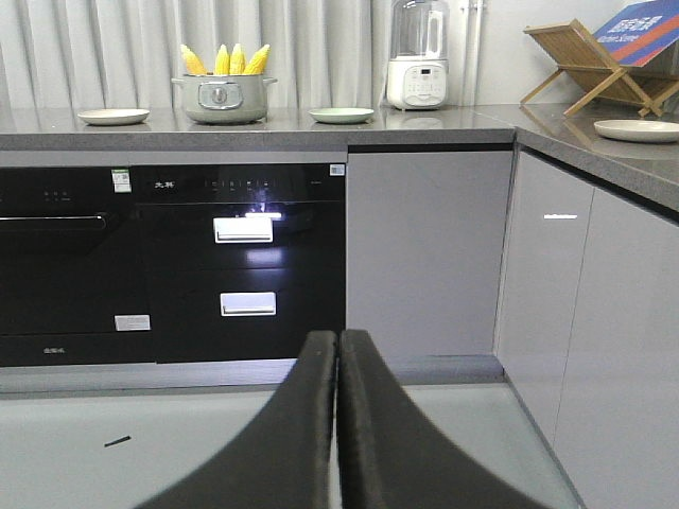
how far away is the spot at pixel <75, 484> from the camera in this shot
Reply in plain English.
From the lens, the spot at pixel <75, 484> is about 1.31 m away.
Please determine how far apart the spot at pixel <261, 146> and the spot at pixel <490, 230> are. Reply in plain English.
Measured point to point, the spot at pixel <261, 146> and the spot at pixel <490, 230> are 0.70 m apart.
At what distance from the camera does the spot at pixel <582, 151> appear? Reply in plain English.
The range from the camera to the spot at pixel <582, 151> is 1.07 m.
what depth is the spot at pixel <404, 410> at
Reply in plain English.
The spot at pixel <404, 410> appears at a camera distance of 0.08 m.
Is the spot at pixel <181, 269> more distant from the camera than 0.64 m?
Yes
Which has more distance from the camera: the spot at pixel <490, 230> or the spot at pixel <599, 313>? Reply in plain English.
Of the spot at pixel <599, 313> and the spot at pixel <490, 230>, the one with the larger depth is the spot at pixel <490, 230>.
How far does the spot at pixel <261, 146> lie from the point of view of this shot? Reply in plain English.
The picture puts the spot at pixel <261, 146> at a depth of 1.41 m.
